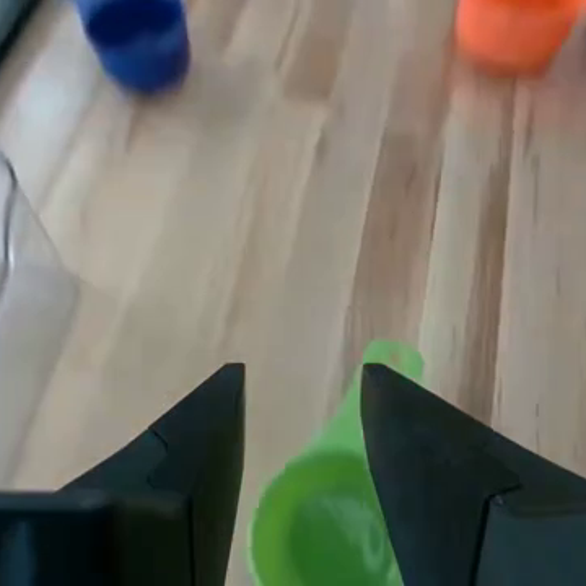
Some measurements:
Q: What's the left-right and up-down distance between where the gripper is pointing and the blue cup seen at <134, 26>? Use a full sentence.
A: To line the gripper up with the blue cup seen at <134, 26>, it should move 111 mm left and 114 mm up.
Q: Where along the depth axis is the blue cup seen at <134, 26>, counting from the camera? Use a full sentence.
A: In this image, the depth of the blue cup seen at <134, 26> is roughly 407 mm.
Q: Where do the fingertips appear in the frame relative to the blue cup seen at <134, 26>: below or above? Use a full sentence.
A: In the frame, the fingertips are below the blue cup seen at <134, 26>.
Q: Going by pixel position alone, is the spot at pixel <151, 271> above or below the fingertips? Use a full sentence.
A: In the image, the spot at pixel <151, 271> is above the fingertips.
